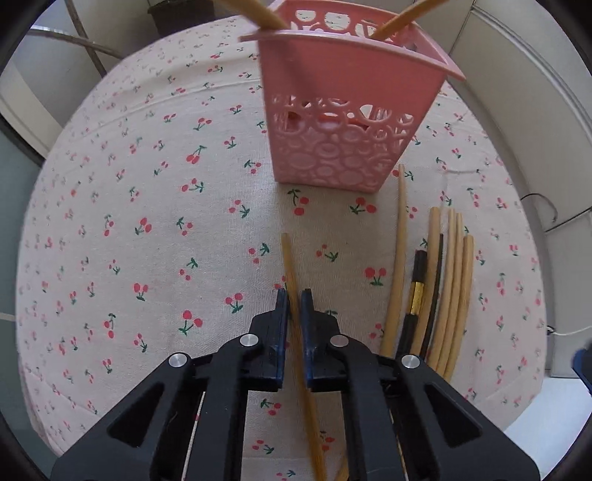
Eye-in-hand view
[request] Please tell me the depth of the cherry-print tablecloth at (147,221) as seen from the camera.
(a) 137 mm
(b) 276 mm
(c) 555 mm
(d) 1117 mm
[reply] a
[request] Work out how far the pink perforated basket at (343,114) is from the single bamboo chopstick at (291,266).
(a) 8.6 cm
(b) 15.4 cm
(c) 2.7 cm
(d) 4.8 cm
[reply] a
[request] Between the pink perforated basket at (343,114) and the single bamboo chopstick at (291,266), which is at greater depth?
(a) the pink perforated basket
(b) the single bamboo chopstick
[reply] b
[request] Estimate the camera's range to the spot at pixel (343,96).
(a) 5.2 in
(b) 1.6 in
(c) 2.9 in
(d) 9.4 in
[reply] c
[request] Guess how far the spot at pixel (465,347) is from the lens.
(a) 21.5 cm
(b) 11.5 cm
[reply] b
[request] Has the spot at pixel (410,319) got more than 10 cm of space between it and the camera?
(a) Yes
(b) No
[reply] a
